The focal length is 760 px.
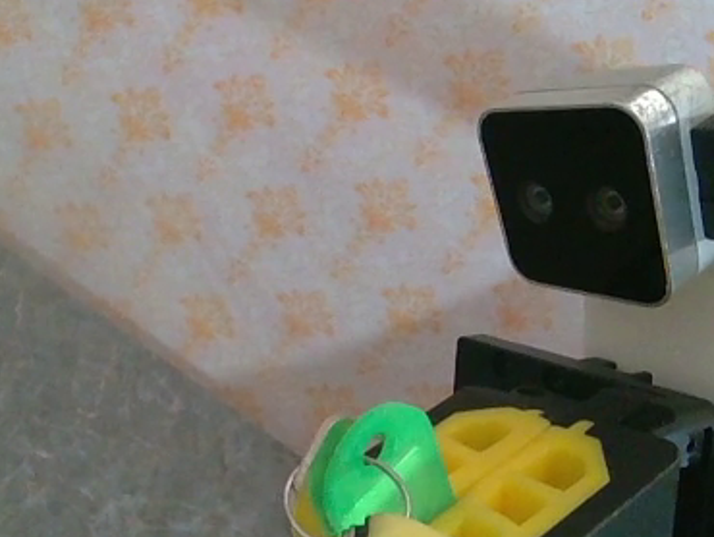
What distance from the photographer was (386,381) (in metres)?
0.682

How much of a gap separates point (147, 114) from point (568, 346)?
41.1 cm

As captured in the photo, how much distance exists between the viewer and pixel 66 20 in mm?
649

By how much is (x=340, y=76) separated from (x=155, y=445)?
32.6 cm

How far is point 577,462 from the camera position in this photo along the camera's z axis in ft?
0.432

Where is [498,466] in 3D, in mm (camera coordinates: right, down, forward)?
(25, 36, 136)

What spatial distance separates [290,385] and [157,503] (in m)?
0.194

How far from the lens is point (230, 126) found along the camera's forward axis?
0.647 metres

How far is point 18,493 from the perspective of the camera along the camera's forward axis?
1.567 feet

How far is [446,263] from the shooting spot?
64.0 cm

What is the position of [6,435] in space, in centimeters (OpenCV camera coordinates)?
(-23.8, 11.4, 50.8)

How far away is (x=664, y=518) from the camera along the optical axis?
0.128m

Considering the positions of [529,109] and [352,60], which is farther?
[352,60]

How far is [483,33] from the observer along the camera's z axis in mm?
582

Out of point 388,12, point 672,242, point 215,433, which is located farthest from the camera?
point 215,433

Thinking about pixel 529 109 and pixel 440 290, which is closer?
pixel 529 109

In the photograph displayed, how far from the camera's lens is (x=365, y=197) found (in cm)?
63.9

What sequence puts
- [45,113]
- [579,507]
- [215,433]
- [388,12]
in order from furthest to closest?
[45,113], [215,433], [388,12], [579,507]

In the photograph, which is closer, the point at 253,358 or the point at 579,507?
the point at 579,507

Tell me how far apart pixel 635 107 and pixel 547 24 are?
0.471 m

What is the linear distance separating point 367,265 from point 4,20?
1.258 ft

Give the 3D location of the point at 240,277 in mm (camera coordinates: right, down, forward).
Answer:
(-105, 8, 684)

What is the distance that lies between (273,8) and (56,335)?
318 mm
